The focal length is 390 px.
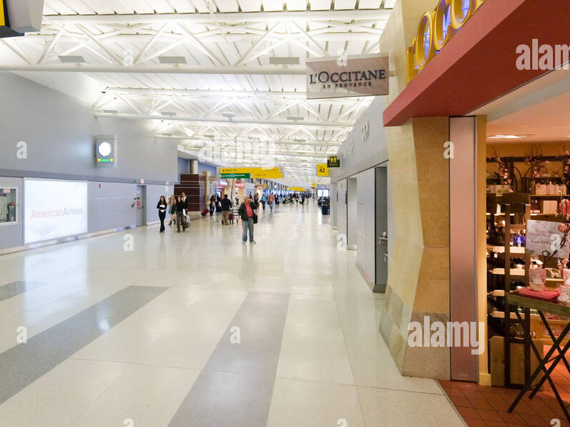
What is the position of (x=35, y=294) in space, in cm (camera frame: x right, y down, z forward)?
(-420, 135, 615)

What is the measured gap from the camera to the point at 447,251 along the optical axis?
408 cm

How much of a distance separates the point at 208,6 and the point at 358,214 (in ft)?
18.8

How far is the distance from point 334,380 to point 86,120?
1318 centimetres

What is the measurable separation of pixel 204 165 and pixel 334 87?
29.8 meters

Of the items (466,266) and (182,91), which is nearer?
(466,266)

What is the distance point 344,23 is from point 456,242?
5.17m

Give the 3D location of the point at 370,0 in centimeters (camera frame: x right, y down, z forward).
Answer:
(138, -358, 646)

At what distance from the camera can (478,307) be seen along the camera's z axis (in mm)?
4099

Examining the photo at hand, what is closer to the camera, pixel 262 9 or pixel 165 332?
pixel 165 332

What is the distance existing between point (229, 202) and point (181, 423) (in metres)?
16.6

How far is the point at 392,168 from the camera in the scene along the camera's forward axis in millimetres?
5165

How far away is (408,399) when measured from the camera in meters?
3.62

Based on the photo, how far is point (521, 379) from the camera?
4.08 meters

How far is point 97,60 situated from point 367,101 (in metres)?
8.26

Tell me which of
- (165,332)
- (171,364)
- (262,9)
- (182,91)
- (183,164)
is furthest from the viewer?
(183,164)

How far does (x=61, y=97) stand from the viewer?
11750 mm

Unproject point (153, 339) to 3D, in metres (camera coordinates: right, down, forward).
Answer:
(-1.56, 1.46, 4.49)

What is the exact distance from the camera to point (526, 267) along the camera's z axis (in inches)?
154

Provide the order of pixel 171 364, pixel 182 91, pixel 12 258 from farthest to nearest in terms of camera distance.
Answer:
pixel 182 91 > pixel 12 258 > pixel 171 364

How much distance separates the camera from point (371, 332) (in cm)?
518

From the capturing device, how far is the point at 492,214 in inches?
173
